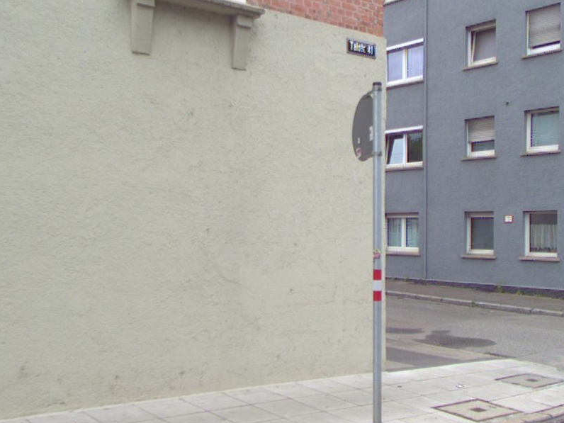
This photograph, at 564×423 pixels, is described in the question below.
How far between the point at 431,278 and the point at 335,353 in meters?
14.3

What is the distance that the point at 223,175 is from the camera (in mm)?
7198

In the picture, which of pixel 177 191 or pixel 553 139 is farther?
pixel 553 139

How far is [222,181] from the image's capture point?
7.21 meters

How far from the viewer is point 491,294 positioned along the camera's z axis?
18.9m

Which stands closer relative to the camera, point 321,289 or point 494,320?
point 321,289

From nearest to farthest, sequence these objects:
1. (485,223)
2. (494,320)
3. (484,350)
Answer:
(484,350)
(494,320)
(485,223)

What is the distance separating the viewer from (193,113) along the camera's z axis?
6992 mm

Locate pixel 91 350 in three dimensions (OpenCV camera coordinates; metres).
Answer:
(-1.71, 1.20, 6.24)

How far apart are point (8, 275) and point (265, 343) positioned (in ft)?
9.26

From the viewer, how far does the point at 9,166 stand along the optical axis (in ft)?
19.1

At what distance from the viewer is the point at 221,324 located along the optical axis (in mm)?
7166

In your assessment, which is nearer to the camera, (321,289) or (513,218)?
(321,289)

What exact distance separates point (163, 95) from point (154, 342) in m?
2.27

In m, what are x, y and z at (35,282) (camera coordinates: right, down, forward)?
(-2.10, 0.58, 5.97)

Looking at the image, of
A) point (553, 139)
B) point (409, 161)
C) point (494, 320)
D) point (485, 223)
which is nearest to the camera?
point (494, 320)

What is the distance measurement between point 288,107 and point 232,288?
2004 millimetres

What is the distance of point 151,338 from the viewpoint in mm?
6653

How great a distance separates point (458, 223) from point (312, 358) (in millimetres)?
14116

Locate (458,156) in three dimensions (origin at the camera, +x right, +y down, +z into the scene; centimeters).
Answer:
(530, -157, 2116)

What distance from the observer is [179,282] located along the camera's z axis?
22.5 feet

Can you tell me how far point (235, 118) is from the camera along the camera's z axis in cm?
730

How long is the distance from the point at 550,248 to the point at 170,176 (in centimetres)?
1569
